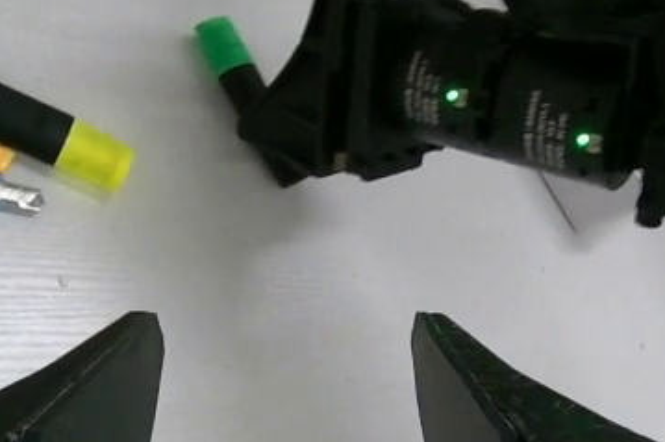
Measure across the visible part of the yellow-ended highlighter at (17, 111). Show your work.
Actual size ≈ 2.5 cm
Edge pixels: (3, 143), (26, 95)
Size in pixels = √((26 − 3)² + (143 − 95)²) = 53 px
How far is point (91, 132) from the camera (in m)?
0.343
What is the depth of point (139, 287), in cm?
34.8
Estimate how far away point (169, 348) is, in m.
0.347
